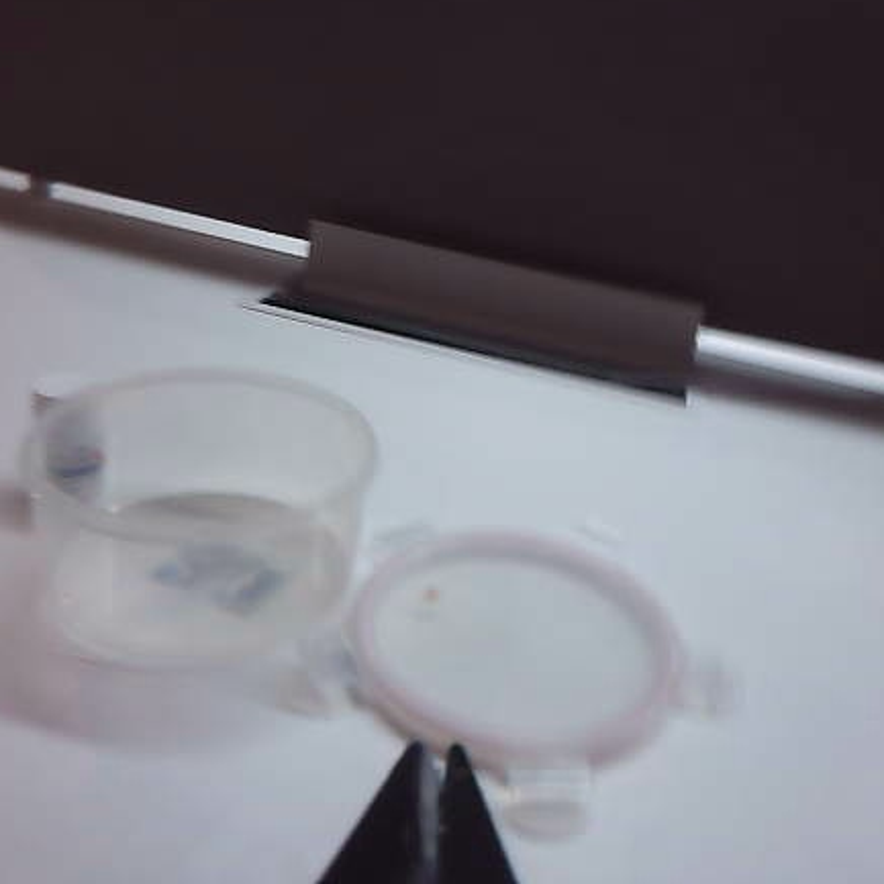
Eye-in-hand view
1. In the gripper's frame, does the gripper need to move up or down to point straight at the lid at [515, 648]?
down
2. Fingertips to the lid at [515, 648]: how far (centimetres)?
35.0 centimetres
